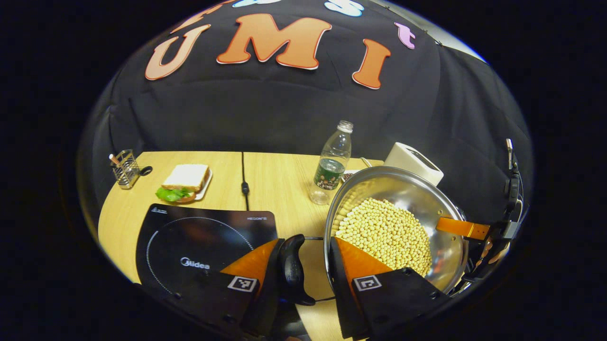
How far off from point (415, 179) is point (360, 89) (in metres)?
0.41

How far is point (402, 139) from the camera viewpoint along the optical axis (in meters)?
0.61

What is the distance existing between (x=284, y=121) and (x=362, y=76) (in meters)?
0.34

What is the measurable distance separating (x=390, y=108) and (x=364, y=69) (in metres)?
0.21

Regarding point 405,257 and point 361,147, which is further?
point 361,147

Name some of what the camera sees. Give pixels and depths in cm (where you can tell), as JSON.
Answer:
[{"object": "black cable", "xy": [244, 184]}, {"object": "steel pot", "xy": [408, 192], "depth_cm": 21.4}, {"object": "black induction cooktop", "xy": [199, 241]}, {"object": "wire holder", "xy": [124, 168]}, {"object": "water bottle", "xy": [332, 163]}, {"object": "sandwich plate", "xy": [185, 182]}]

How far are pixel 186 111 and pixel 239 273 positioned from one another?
51.9 centimetres

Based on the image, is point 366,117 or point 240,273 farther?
point 366,117

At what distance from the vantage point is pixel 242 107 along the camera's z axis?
0.40 metres

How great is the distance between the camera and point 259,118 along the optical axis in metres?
0.44

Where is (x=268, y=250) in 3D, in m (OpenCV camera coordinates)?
(-0.029, 0.074, 0.109)

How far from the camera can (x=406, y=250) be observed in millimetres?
150

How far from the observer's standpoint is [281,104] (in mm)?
422

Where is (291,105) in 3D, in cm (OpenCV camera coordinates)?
(-3.4, -24.0, 43.1)

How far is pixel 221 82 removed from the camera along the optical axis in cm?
31.8

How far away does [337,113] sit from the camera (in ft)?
1.60

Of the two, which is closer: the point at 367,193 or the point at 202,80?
the point at 367,193

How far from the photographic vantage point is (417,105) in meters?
0.48
